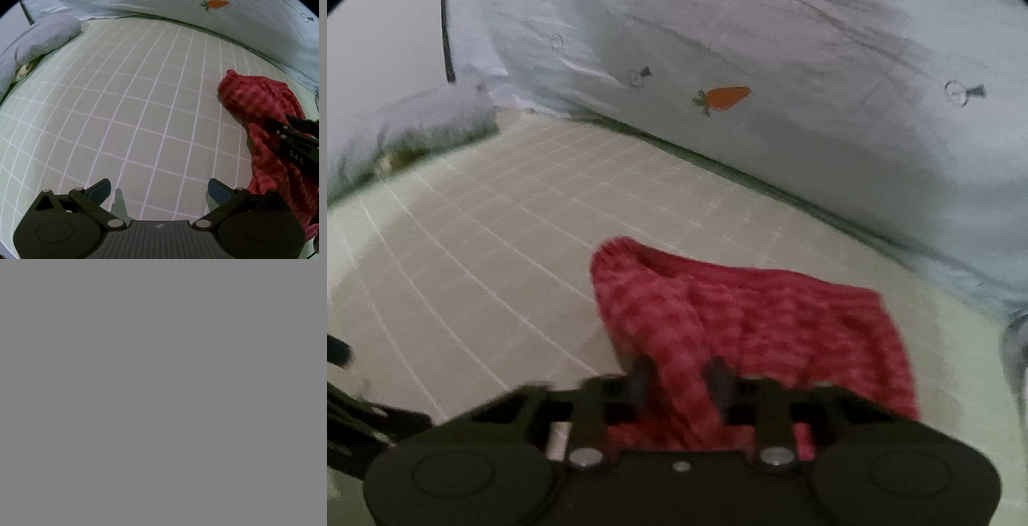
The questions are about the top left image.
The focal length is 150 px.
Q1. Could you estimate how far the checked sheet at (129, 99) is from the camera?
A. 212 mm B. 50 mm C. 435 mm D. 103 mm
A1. A. 212 mm

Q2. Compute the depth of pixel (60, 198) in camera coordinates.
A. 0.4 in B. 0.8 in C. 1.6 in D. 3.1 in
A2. D. 3.1 in

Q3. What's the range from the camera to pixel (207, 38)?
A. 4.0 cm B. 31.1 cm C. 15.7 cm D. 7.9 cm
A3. B. 31.1 cm

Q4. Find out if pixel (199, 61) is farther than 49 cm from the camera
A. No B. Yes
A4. A. No

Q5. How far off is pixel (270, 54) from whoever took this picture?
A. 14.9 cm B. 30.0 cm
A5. B. 30.0 cm

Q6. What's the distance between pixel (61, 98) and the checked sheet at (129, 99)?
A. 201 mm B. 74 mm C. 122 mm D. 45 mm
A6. C. 122 mm

